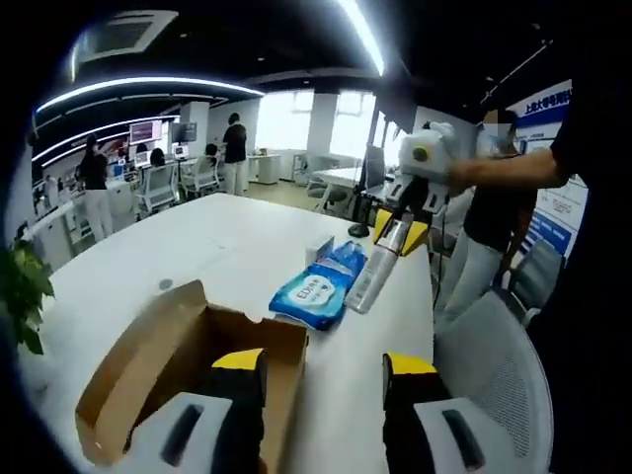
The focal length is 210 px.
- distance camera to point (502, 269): 78.3 cm.
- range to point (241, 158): 289.4 cm.
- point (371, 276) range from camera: 23.0 cm.
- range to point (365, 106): 359.7 cm.
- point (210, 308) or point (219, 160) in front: Point (210, 308).
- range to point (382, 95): 69.0 cm.
